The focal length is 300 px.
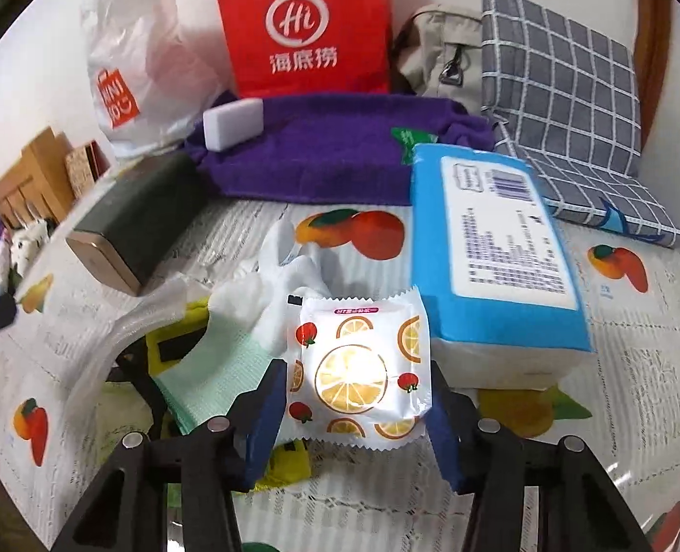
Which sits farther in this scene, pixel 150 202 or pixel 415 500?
pixel 150 202

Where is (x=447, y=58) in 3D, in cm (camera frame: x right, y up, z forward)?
(13.8, 29.4, 30.6)

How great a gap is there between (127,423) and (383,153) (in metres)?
0.316

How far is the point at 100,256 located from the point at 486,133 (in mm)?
368

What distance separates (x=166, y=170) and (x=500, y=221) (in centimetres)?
25.2

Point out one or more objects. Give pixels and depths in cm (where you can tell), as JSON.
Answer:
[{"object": "white glove", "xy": [294, 276], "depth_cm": 14.5}, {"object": "citrus-print sachet", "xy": [358, 368], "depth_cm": 10.7}, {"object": "fruit-print tablecloth", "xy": [641, 398]}, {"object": "mint-green cloth", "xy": [216, 373], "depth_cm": 12.5}]

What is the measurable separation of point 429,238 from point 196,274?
0.175 metres

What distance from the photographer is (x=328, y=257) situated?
21.4 centimetres

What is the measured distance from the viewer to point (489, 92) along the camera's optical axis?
10.28 inches

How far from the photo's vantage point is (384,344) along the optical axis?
0.354 feet

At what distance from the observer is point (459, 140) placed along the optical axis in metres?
0.259

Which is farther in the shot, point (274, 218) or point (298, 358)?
point (274, 218)

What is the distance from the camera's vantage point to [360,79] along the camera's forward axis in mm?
345

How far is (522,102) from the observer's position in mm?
258

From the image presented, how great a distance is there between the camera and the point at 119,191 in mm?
204

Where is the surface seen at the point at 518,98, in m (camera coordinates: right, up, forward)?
(0.201, 0.208, 0.257)

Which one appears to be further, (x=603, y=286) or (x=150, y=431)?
(x=603, y=286)

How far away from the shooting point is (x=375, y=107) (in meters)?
0.358
